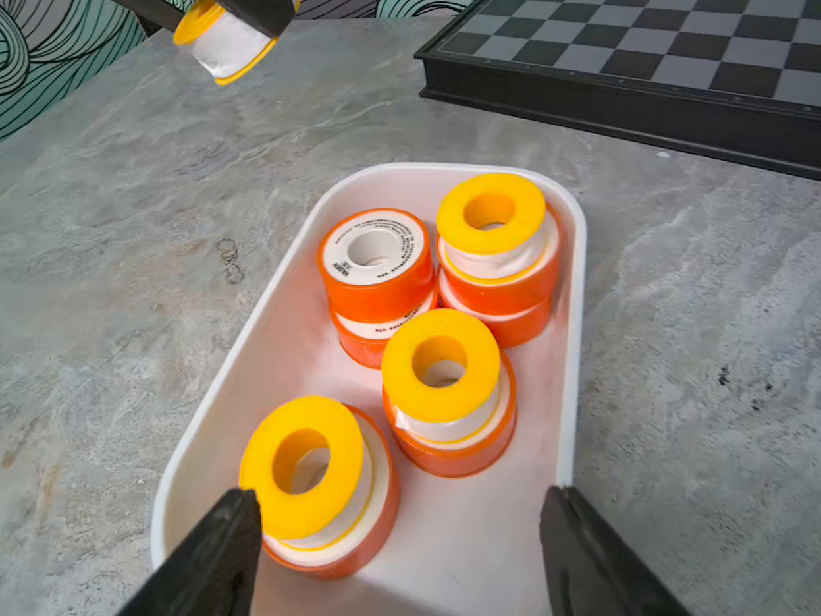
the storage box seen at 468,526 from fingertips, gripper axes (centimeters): right by 3, then down by 11, then forward by 7
